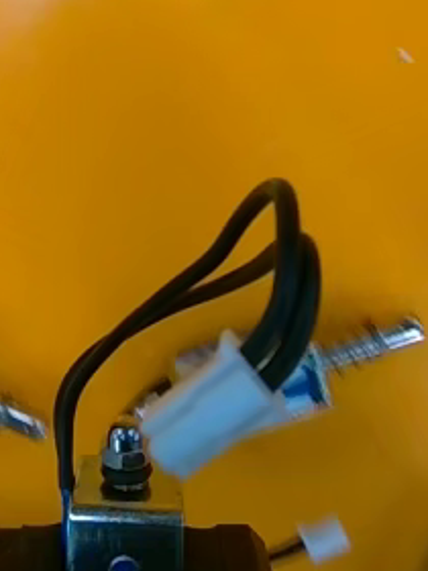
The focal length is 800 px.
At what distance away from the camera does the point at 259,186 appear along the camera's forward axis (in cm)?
16.5

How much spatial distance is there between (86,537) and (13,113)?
8.9 cm

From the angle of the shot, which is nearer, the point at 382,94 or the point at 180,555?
the point at 180,555

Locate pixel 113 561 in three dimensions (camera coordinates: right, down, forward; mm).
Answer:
(-12, 32, 99)

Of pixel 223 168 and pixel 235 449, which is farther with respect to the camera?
pixel 235 449

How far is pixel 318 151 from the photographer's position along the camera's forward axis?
16.4cm

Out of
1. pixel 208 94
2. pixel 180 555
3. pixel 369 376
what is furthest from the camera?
pixel 369 376

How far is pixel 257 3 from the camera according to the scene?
0.500ft

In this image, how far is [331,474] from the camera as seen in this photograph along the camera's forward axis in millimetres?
191

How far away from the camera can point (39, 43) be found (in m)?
0.151

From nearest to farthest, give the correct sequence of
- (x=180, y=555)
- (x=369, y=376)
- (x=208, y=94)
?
(x=180, y=555) < (x=208, y=94) < (x=369, y=376)

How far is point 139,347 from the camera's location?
17.6cm

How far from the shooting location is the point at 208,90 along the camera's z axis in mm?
157

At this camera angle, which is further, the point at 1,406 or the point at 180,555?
the point at 1,406

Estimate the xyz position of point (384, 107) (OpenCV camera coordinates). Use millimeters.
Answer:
(34, -36, 162)

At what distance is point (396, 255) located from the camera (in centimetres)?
17.4

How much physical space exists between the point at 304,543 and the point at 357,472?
2.6 cm

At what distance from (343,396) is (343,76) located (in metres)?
0.070

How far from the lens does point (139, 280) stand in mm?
170

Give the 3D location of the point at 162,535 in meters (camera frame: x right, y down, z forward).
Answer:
(-0.006, 0.029, 0.099)

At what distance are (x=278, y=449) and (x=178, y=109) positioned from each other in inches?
3.14

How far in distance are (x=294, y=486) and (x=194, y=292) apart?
5.2cm

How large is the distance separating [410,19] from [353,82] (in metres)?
0.016
